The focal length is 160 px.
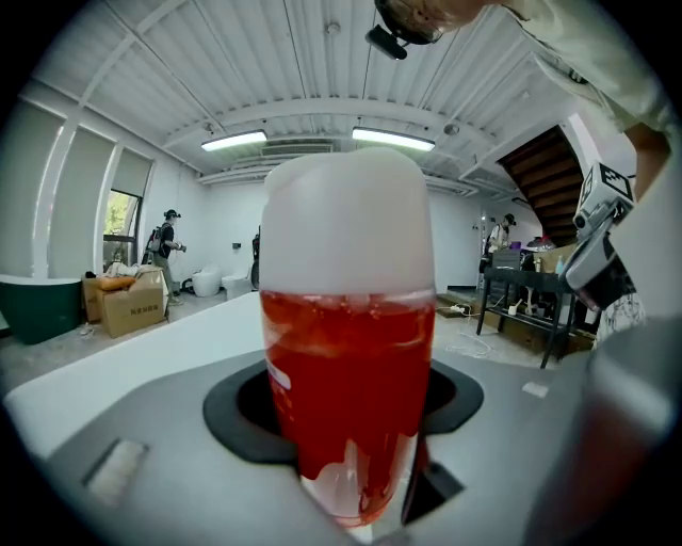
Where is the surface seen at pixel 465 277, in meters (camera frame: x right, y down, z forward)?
(2.816, 0.136, 3.200)

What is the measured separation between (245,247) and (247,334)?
10.071 ft

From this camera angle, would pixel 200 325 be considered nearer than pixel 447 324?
Yes

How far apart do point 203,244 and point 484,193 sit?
6.825 metres

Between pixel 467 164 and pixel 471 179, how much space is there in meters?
0.361

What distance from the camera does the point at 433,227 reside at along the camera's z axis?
308.5 centimetres

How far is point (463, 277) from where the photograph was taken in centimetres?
319.7

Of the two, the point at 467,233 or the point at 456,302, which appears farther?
the point at 467,233

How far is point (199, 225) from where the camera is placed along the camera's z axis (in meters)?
2.791

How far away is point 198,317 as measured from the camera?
555 mm

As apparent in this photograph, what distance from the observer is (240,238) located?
2.979m

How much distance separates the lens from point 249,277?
2.695 metres

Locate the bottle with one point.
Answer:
(346, 363)

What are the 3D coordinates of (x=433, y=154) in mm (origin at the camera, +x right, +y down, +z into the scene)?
(1573, -2065, 2226)

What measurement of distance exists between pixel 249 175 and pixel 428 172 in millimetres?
3579

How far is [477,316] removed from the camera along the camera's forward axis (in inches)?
80.84

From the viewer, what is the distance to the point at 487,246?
245.7 centimetres

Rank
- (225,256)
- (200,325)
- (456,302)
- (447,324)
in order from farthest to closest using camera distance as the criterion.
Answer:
(225,256) → (456,302) → (447,324) → (200,325)
